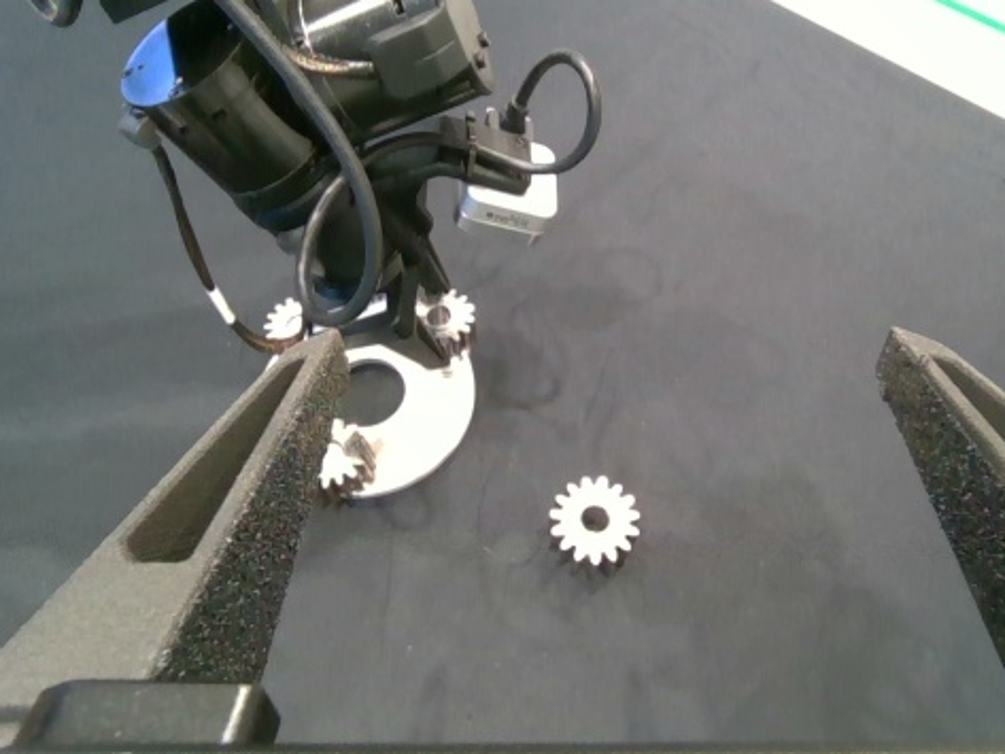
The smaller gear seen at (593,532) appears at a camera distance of 39.2 cm.
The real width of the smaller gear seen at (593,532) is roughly 4.9 cm.
